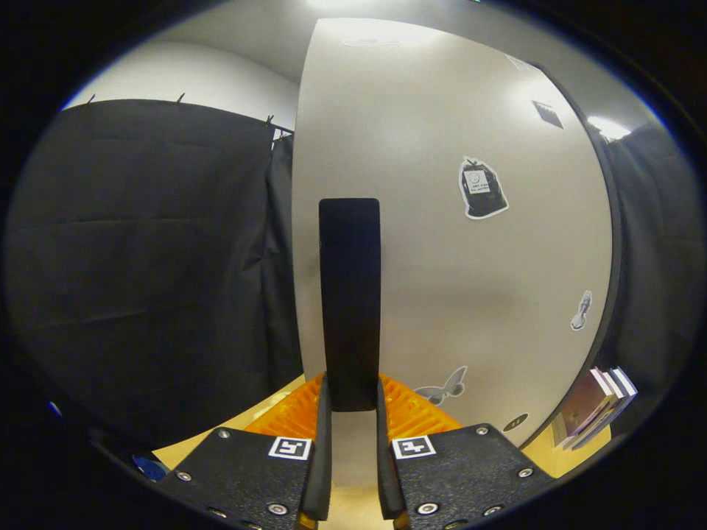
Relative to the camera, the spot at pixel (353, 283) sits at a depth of 12 cm.
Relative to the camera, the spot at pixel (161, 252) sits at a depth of 70 cm.
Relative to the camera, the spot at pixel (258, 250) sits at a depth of 108 cm.
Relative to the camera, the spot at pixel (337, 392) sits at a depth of 12 cm.
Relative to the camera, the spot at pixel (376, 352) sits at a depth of 12 cm.
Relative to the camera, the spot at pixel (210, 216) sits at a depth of 89 cm.
